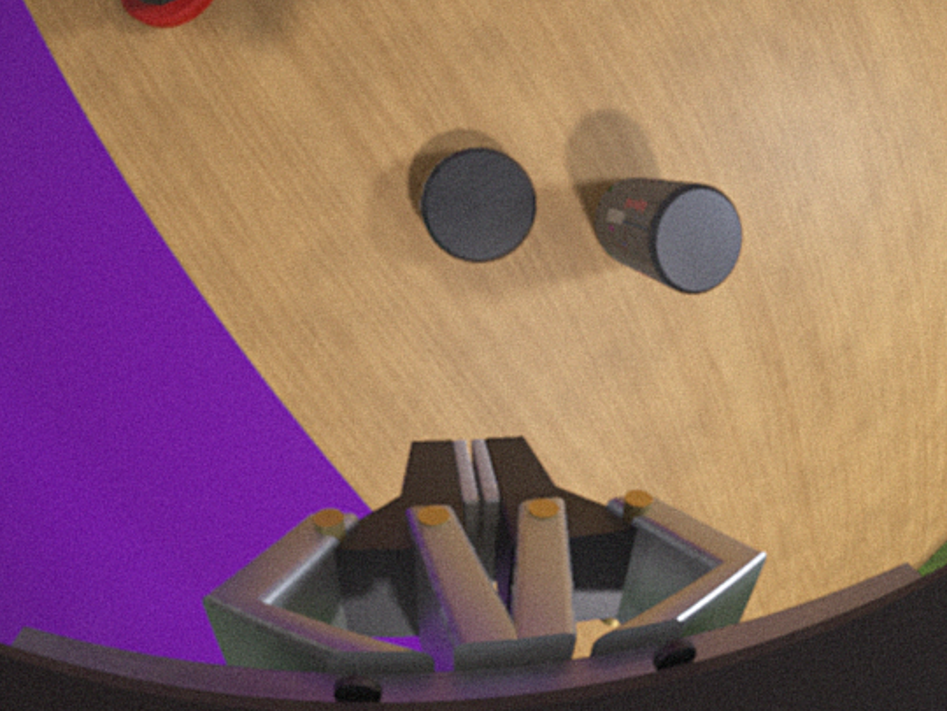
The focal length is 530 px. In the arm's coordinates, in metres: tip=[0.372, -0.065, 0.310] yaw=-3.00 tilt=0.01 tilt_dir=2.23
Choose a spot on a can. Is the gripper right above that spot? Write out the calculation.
Can: at (477, 204)
Spot straight below the gripper: (421, 244)
Error right in the picture ≈ 0.040 m
Error up in the picture ≈ 0.034 m
Picture right, in the arm's axes = (cos(yaw), sin(yaw)) = (cos(-3.00), sin(-3.00)) = (-0.990, -0.141)
Picture up, in the arm's axes = (-sin(yaw), cos(yaw)) = (0.141, -0.990)
Move = error right · picture right + error up · picture up = 0.040 · (-0.990, -0.141) + 0.034 · (0.141, -0.990) = (-0.035, -0.039) m
Goal = tip + move = (0.372, -0.065) + (-0.035, -0.039) = (0.337, -0.104) m
Distance to move = √((-0.035)² + (-0.039)²) = 0.052 m
Lined up (within 0.02 m)? 0.052 ≥ 0.02, so no
